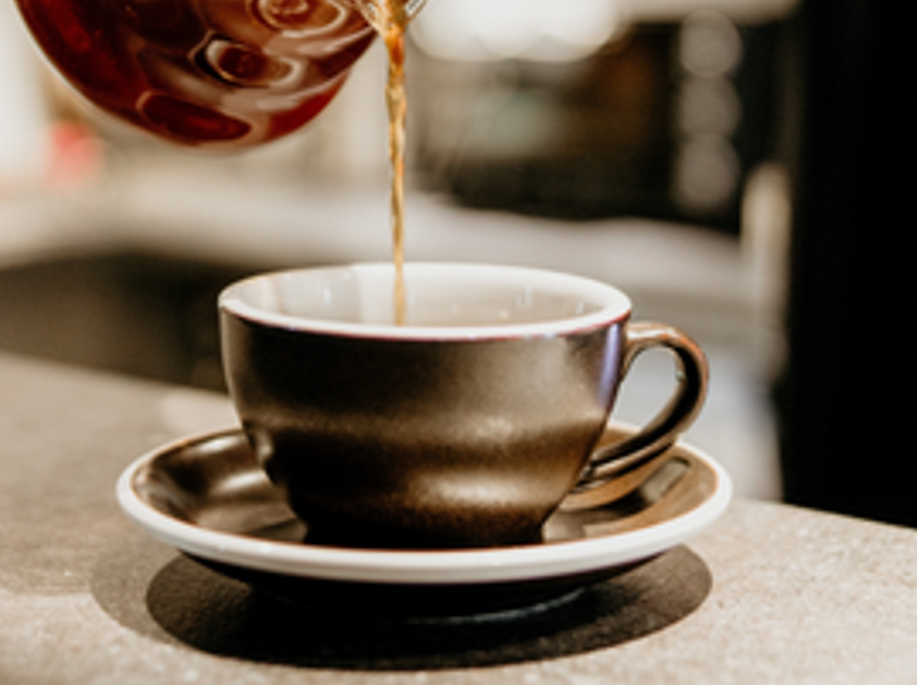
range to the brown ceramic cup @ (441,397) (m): 0.528
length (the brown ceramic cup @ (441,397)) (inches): 4.1
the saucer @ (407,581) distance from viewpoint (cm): 50.8
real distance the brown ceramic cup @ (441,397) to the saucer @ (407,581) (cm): 4.2
